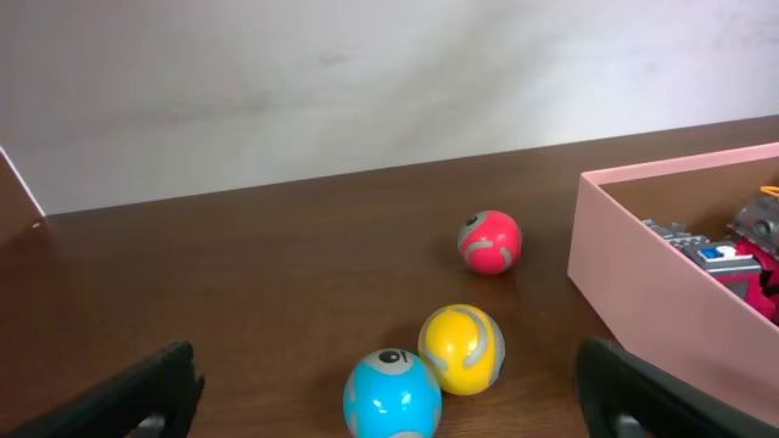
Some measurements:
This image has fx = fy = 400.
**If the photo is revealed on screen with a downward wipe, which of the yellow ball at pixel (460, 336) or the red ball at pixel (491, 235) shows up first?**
The red ball

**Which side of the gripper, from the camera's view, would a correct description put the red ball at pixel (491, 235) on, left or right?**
Right

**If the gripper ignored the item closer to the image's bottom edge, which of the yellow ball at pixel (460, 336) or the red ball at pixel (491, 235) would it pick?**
The red ball

